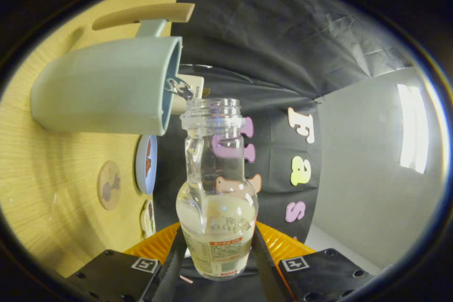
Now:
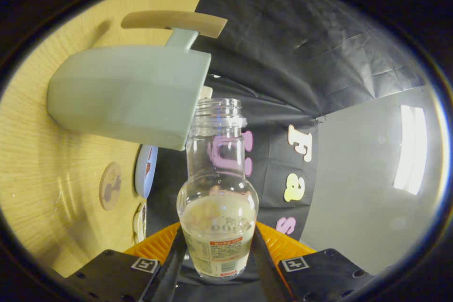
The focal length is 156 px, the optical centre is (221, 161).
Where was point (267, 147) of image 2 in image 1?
[268, 132]
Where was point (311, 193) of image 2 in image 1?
[318, 176]
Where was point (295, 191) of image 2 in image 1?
[301, 174]
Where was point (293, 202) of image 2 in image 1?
[300, 186]
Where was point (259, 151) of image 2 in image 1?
[261, 136]
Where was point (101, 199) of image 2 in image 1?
[101, 198]
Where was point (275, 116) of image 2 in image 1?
[273, 100]
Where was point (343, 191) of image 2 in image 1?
[350, 172]
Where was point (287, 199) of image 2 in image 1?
[295, 182]
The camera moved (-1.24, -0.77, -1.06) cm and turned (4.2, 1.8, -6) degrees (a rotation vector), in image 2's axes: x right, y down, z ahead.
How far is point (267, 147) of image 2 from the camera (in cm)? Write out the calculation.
In image 1: (268, 132)
Lens distortion: too large to triangulate
Depth ≈ 111.9 cm
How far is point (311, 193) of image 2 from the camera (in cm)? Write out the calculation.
In image 1: (318, 176)
Lens distortion: too large to triangulate
Depth ≈ 132.0 cm
